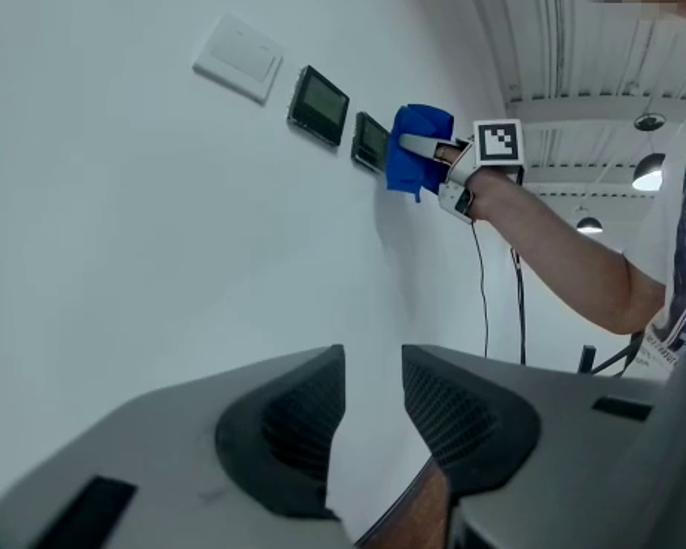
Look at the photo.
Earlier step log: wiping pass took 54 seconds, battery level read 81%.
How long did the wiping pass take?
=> 54 seconds
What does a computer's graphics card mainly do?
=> It processes and produces the images shown on a display.
how far between the greenish screen located at (322, 104) and the blue cloth located at (405, 170)
A rough figure will do. Write numbers in words.
=> one hundred sixty-one millimetres
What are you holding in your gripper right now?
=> You aren't holding anything between your jaws.
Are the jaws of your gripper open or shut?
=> Open
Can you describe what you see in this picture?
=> A person's arm with a device strapped to the wrist presses a blue cloth to a white wall beside two dark-framed screens and a white switch plate, with your gripper jaws in the foreground.
